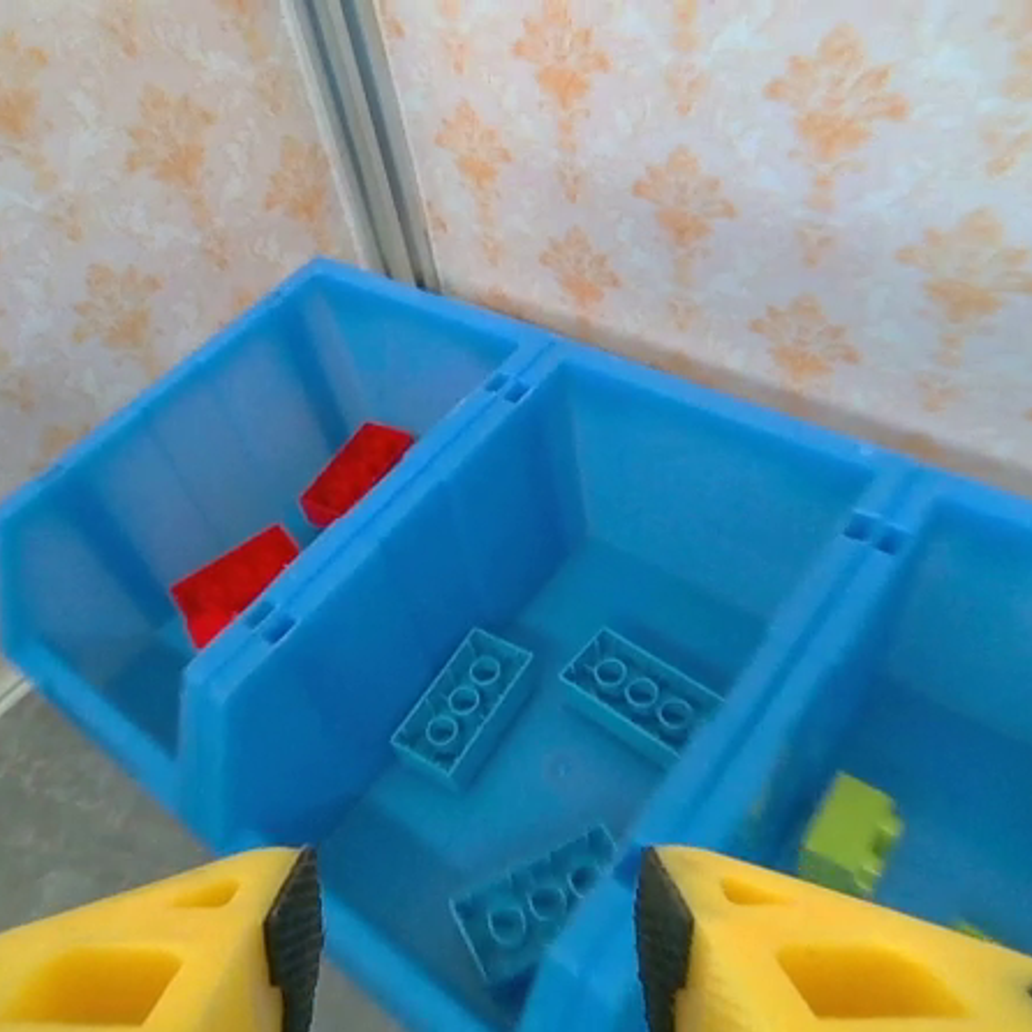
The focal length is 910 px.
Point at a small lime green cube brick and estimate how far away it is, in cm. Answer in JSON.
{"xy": [852, 831], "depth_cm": 30.8}
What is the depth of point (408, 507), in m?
0.34
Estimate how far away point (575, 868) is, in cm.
32.8
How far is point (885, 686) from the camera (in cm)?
36.9
